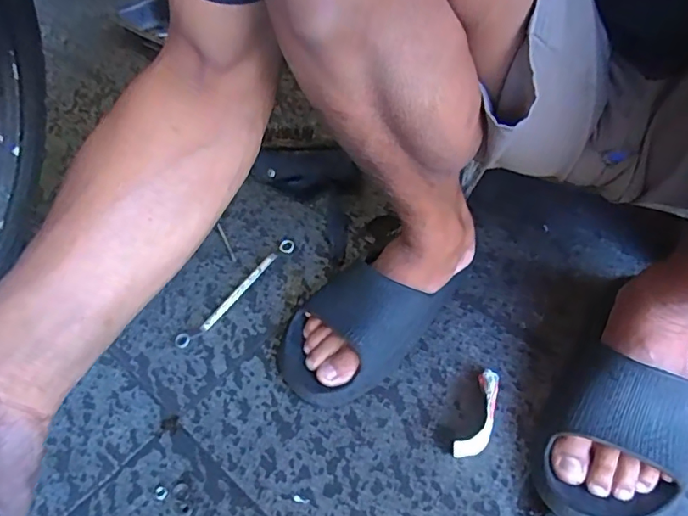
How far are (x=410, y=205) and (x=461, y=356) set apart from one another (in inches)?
7.14

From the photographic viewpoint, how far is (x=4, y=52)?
52.8 centimetres

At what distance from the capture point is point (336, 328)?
1.668ft

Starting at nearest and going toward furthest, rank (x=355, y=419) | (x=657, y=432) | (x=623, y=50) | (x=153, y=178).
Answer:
1. (x=153, y=178)
2. (x=623, y=50)
3. (x=657, y=432)
4. (x=355, y=419)

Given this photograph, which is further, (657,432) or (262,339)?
(262,339)

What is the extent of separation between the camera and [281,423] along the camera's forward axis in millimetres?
490

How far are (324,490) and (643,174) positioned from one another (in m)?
0.388

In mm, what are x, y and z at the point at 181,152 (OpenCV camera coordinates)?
(-105, -68, 329)

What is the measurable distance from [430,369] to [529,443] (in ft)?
0.368

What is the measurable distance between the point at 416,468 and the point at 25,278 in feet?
1.131

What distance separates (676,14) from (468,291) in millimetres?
326

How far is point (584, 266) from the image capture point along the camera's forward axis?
23.46 inches

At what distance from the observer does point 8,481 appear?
0.816 ft

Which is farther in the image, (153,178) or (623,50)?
(623,50)

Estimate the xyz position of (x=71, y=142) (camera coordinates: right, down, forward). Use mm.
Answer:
(-430, -183, 810)

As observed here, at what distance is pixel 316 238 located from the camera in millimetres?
647

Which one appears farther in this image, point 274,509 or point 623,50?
point 274,509

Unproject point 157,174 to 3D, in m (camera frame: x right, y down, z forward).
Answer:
(-0.115, -0.052, 0.317)

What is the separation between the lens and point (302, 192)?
70.4cm

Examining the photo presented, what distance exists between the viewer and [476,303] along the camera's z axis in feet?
1.864

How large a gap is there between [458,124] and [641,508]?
339 millimetres

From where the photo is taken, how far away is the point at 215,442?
48.1 centimetres

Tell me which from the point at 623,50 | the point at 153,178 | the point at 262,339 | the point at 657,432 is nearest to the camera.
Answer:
the point at 153,178
